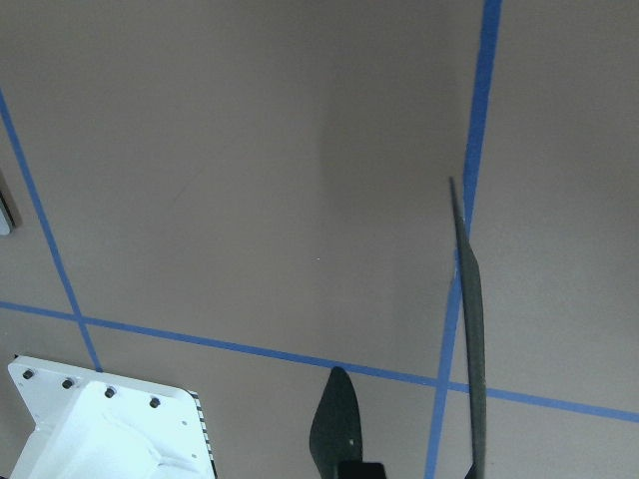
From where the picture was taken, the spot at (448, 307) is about 15 in away.
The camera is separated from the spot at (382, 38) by 11 in.
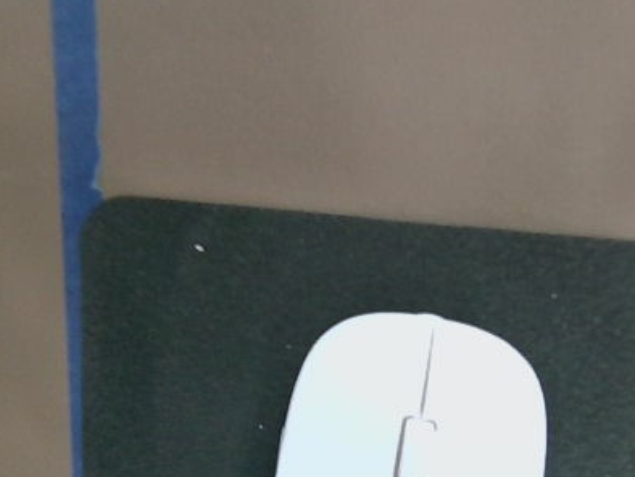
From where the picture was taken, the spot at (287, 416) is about 7 in away.
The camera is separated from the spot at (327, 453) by 7 in.
